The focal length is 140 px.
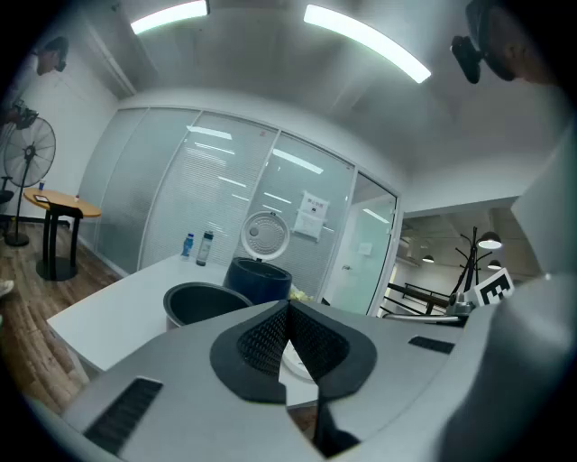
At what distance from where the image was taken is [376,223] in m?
1.898

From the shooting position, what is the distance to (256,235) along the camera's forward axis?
0.713 metres

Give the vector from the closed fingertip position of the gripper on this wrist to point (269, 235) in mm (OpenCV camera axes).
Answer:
(-109, -36, 630)

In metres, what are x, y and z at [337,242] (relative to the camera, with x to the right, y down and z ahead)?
(0.602, 0.113, 1.583)

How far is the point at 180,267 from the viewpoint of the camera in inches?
27.48

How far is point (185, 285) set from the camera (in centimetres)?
31.8

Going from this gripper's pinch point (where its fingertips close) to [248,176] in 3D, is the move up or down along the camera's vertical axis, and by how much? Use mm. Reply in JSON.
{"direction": "up", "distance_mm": 668}

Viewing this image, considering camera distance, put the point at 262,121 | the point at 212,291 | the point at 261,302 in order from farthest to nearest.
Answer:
the point at 262,121 → the point at 261,302 → the point at 212,291

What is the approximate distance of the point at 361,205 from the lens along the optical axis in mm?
1781

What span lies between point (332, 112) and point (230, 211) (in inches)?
78.85

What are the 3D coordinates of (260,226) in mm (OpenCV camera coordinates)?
(-148, -37, 723)

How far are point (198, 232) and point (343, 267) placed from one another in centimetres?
253.0

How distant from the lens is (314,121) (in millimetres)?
1562

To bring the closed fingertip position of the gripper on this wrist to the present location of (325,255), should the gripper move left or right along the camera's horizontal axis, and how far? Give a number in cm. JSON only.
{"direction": "right", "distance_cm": 43.3}

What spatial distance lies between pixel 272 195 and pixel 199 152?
3.311 feet

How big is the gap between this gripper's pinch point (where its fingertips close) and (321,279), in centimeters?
157.7

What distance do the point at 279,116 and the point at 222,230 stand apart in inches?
63.62

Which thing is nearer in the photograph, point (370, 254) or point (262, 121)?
point (262, 121)

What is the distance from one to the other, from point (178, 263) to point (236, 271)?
585 millimetres

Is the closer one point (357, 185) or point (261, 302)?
point (261, 302)

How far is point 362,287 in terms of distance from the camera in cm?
200.8

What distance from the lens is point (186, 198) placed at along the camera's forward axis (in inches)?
49.20

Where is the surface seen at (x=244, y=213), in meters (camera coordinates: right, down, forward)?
(-0.445, -0.203, 1.375)

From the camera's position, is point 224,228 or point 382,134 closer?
point 224,228

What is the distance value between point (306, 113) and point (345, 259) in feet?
8.399

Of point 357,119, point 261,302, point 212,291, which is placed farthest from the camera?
point 357,119

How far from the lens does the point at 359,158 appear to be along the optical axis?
1.676 m
